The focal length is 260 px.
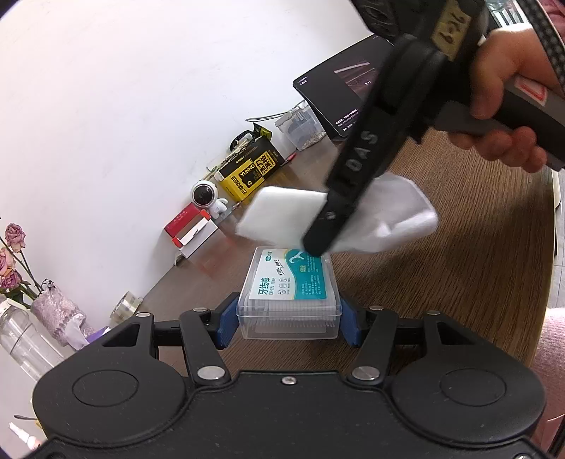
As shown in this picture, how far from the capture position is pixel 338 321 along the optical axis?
0.120 metres

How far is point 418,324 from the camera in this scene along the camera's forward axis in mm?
92

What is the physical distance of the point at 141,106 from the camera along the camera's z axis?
0.628 metres

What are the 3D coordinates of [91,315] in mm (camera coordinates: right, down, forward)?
(-580, 246, 571)

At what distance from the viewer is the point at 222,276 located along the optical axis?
0.348 meters

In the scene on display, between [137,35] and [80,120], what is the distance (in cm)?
34.3

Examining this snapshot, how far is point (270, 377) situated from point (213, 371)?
0.016 metres

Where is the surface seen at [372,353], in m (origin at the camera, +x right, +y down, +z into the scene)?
(0.024, 0.036, 0.069)

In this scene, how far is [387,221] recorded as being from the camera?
0.139 metres

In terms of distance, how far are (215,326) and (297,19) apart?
1.208 meters

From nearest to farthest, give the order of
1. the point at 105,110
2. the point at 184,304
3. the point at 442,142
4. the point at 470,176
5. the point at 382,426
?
the point at 382,426 → the point at 470,176 → the point at 442,142 → the point at 184,304 → the point at 105,110

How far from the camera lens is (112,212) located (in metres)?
0.617

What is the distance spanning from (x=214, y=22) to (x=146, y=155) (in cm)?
55.4

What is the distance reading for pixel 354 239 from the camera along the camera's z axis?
0.147 metres

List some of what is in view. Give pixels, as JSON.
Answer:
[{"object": "clear plastic floss-pick container", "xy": [290, 293]}]

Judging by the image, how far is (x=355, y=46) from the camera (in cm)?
50.5

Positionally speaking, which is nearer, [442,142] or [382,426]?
[382,426]

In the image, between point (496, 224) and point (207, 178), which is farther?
point (207, 178)
